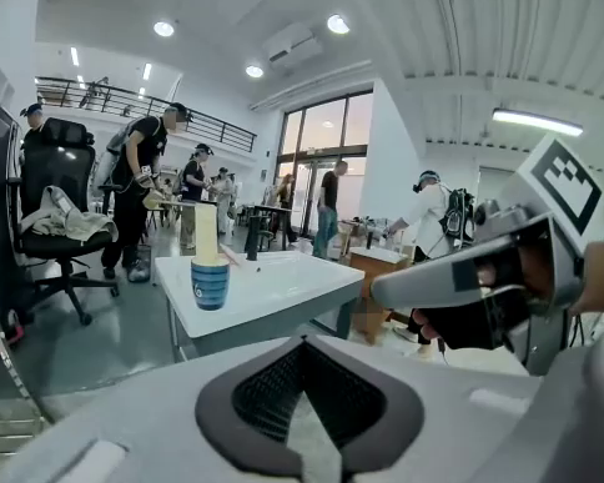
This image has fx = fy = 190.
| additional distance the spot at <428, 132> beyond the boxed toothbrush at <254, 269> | Not found |
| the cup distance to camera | 0.33 metres |
